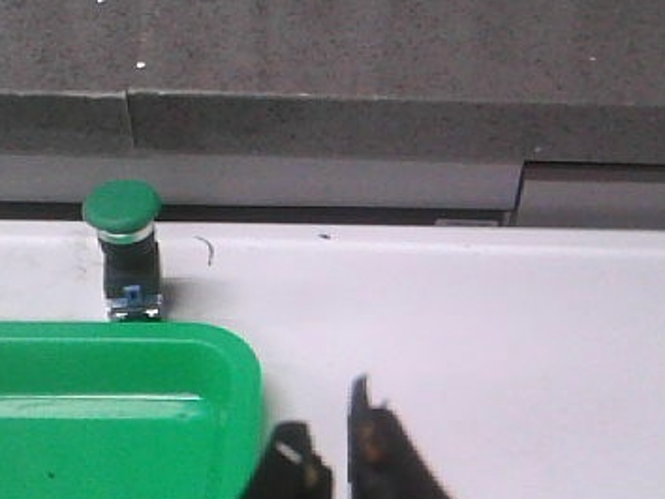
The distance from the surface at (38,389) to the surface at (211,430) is 3 in.
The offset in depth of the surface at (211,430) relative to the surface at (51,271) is -3 in.
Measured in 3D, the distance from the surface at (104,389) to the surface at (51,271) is 4 in.
